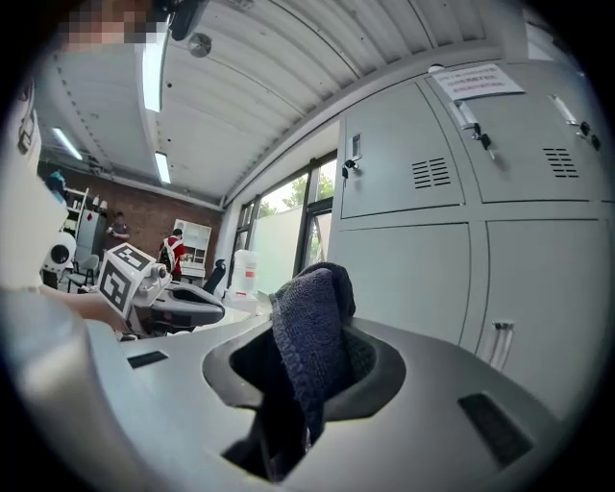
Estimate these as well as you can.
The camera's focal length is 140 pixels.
Which is the more faraway one, the spot at pixel 297,160 or the locker door at 404,279?
spot at pixel 297,160
in the picture how much farther away the spot at pixel 212,217 is than the spot at pixel 332,150
Report lengths in m. Round it. Leave out the unit.
2.3
which is nearer, the spot at pixel 382,193 or the spot at pixel 217,233
spot at pixel 382,193
